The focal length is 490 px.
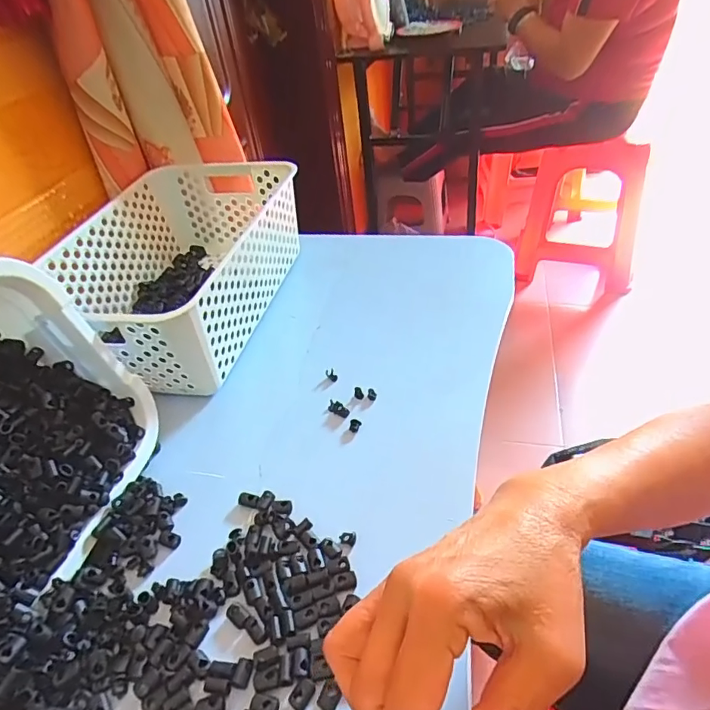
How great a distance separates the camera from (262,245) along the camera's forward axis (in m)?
0.516

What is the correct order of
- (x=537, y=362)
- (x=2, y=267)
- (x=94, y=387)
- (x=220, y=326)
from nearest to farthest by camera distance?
(x=2, y=267)
(x=94, y=387)
(x=220, y=326)
(x=537, y=362)

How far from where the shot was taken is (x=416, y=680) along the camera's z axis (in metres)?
0.185

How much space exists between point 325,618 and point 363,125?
1.463 meters

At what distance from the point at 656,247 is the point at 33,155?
5.666 feet

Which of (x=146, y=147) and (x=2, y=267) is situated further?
(x=146, y=147)

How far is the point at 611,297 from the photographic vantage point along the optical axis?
1.529 metres

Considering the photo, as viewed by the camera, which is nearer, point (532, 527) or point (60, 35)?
point (532, 527)

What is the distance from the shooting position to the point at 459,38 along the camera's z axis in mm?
1309

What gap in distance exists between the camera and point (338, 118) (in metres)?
1.453

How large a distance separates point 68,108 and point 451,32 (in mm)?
1141

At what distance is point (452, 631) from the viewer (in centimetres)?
18.7

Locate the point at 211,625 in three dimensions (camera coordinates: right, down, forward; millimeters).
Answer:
(-92, 174, 314)

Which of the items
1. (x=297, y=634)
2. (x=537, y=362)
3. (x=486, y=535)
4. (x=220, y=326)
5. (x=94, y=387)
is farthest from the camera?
(x=537, y=362)

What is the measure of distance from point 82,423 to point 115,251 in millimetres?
256

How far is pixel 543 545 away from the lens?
21.6 cm

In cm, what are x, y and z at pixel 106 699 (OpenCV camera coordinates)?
(-14.5, 20.1, 28.4)

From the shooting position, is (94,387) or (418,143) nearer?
(94,387)

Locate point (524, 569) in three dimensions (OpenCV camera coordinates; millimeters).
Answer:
(72, 91, 207)

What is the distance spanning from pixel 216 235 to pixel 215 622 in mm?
493

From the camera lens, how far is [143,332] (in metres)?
0.409

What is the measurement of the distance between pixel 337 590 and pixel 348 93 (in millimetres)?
1371

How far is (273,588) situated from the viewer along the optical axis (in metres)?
0.321
